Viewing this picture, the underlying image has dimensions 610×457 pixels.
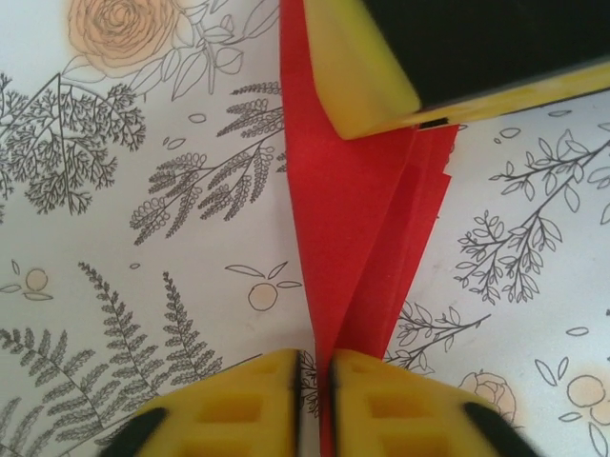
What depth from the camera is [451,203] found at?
0.103m

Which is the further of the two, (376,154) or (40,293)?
(40,293)

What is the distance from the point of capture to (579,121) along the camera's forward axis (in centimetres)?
10.0

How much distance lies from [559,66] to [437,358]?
0.079 meters

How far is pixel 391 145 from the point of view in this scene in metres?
0.089

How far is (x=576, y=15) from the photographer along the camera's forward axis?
40mm

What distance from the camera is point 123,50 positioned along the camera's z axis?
0.395ft

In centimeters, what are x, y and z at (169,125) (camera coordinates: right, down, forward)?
(-4.4, -3.3, 11.6)

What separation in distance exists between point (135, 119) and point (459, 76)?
0.103 metres

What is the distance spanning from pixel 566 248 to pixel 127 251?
125mm

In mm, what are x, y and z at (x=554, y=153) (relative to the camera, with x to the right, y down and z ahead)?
(67, -21, 101)

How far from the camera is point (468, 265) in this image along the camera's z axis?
101mm

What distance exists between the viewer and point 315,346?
95mm

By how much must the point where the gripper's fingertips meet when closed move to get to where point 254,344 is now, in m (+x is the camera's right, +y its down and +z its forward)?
(-0.017, -0.001, 0.012)

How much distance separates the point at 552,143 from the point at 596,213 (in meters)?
0.022

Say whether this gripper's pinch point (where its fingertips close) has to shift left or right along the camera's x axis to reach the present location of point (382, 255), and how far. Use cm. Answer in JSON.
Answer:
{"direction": "right", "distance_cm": 1.8}

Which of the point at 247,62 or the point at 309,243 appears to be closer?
the point at 309,243

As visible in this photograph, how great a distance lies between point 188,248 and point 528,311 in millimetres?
97

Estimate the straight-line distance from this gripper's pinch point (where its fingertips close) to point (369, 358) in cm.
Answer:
1.8

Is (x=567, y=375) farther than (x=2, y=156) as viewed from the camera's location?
No

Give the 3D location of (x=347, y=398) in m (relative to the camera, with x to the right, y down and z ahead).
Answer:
(0.007, 0.030, 0.066)

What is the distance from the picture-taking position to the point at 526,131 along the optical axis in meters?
0.102

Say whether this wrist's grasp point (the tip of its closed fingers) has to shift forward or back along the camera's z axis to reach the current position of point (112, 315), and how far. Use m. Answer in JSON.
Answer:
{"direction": "forward", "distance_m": 0.018}

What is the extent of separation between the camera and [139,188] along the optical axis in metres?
0.115

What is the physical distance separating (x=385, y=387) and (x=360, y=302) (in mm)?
30
